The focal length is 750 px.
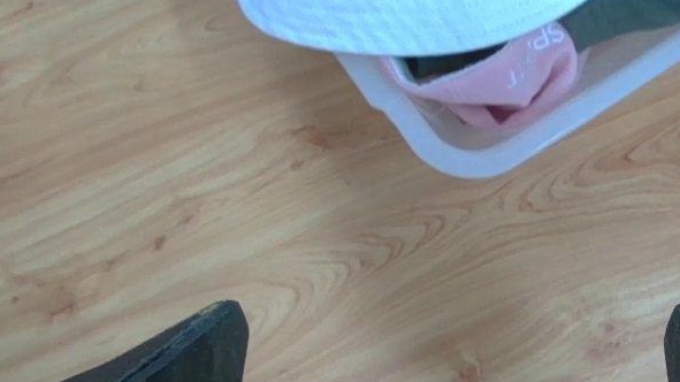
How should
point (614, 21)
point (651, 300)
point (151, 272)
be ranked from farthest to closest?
point (151, 272) > point (651, 300) > point (614, 21)

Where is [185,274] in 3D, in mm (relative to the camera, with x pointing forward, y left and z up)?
(478, 92, -52)

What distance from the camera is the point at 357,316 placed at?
18.24 inches

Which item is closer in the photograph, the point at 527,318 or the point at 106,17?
the point at 527,318

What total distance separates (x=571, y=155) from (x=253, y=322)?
0.225 metres

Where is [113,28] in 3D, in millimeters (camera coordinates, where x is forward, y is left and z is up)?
(508, 141, 103)

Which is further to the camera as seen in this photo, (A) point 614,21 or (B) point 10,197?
(B) point 10,197

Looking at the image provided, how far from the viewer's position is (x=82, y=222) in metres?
0.489

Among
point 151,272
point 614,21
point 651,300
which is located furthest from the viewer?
point 151,272

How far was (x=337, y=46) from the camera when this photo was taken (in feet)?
1.181

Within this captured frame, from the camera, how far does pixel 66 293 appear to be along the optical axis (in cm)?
48.3

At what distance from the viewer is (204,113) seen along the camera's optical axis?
0.493 metres

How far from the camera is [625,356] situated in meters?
0.442

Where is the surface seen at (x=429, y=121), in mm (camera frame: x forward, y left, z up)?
(375, -46, 35)

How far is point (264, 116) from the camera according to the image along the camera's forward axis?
0.489 m

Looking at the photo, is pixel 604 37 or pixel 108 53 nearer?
pixel 604 37

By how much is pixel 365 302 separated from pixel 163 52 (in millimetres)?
204

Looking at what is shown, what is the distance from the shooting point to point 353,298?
465 millimetres

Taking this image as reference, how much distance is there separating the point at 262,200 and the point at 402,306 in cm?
10.9

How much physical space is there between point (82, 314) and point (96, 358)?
0.092ft

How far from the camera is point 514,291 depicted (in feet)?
1.495

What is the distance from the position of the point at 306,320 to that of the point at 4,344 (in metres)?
0.182

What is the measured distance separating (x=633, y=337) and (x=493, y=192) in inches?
5.02
